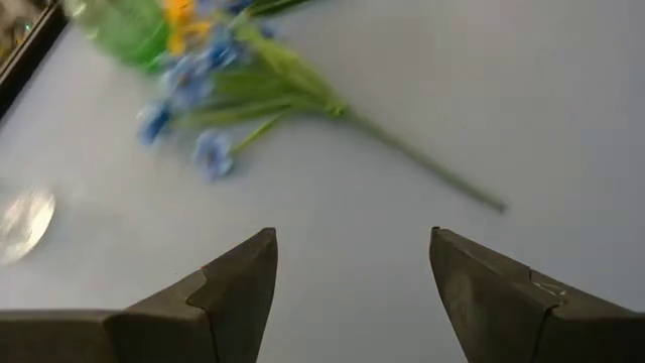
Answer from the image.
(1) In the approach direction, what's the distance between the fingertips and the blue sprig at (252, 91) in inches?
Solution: 7.0 inches
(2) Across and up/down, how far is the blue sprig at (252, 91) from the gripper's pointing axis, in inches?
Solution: left: 2.8 inches, up: 1.4 inches
